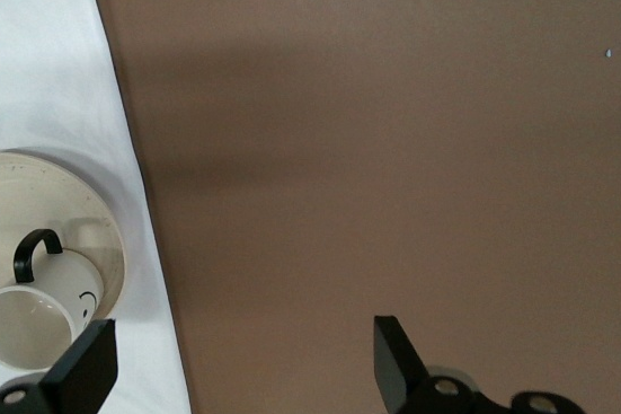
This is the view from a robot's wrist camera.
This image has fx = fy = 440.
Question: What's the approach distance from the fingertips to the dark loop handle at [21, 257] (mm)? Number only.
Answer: 235

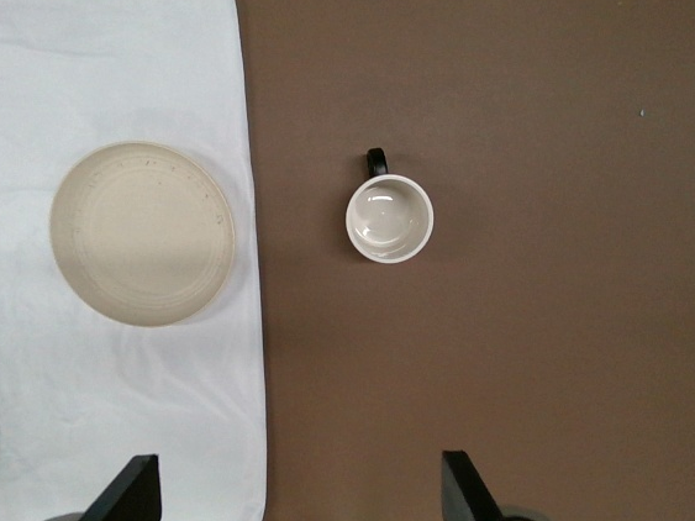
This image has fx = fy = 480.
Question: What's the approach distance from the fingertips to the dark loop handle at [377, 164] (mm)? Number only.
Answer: 401

